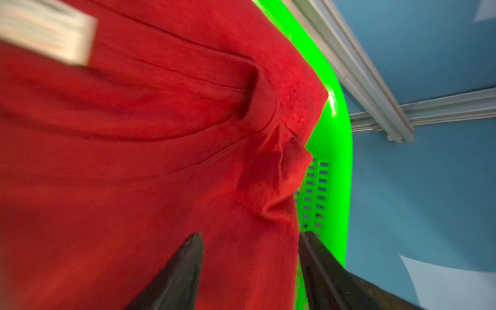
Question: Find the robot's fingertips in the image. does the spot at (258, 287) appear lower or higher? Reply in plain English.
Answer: In the image, the spot at (258, 287) appears lower than the robot's fingertips.

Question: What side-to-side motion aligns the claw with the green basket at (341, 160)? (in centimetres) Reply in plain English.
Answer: The side-to-side move that centers the gripper on the green basket at (341, 160) is 8.9 cm to the right.

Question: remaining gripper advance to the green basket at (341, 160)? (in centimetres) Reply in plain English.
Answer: In the pointing direction, the distance still to close between the jaws and the green basket at (341, 160) is 8.3 cm.

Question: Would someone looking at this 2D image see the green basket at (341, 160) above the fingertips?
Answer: Yes.

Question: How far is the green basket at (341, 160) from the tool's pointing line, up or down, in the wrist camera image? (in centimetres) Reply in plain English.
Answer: Relative to where the jaws point in the wrist view, the green basket at (341, 160) is 0.6 cm up.

